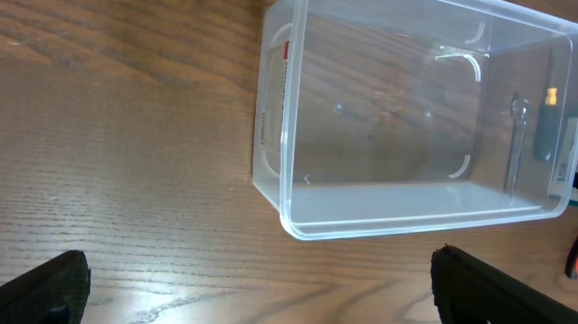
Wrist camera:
Question: Forward distance along the tool axis, fingertips to the container located at (425, 78)? I need it in mm.
Answer: 298

Question: The container located at (425, 78): left or right of the hand?
Answer: right

